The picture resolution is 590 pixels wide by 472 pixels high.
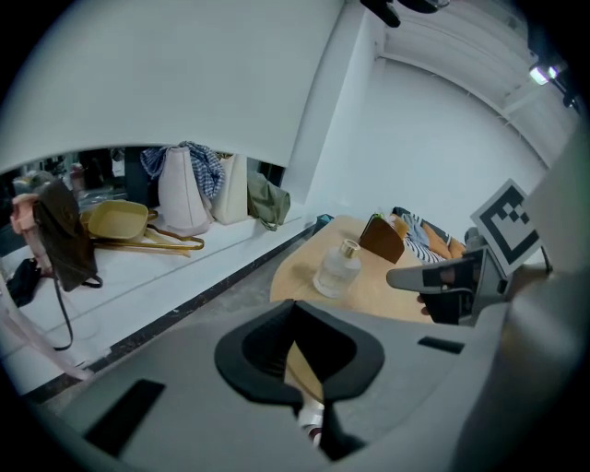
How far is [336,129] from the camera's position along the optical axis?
0.903m

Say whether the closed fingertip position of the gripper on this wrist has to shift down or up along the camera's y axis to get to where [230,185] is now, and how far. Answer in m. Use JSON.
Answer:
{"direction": "up", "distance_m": 0.208}

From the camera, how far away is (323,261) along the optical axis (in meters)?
0.235

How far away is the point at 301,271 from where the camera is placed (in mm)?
277

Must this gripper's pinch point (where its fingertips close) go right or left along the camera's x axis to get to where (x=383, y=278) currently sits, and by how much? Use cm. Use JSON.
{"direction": "right", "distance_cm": 23.5}

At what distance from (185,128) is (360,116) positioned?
1893 millimetres

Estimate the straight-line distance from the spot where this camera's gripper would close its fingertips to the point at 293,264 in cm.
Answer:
17.9

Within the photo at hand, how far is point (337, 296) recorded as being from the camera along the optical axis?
24.0 cm

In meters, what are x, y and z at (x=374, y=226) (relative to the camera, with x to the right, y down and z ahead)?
(0.281, -0.024, 0.450)

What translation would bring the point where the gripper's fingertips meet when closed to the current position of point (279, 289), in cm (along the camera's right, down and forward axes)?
(-3.3, 4.1, 11.2)

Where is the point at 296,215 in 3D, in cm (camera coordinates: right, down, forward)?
(1.1, -13.4, 103.6)

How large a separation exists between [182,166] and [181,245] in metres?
0.186

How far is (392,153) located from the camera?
1416 millimetres

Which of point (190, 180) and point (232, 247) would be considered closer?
point (190, 180)

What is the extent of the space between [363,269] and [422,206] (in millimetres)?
1906

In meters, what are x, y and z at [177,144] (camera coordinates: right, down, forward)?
(-0.397, -0.301, 0.338)

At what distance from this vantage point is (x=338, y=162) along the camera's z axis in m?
1.324

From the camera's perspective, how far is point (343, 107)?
0.801 m

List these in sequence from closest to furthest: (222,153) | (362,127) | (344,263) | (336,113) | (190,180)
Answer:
(344,263)
(190,180)
(222,153)
(336,113)
(362,127)

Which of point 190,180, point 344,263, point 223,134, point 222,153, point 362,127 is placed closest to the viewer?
point 344,263

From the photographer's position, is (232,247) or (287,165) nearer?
(232,247)

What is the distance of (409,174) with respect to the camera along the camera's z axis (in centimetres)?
140.3

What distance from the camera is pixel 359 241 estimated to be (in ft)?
1.663

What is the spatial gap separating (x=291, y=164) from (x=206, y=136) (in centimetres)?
67.1

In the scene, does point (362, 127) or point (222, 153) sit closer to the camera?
point (222, 153)

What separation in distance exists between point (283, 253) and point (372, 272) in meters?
0.856

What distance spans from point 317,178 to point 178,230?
97.4 cm
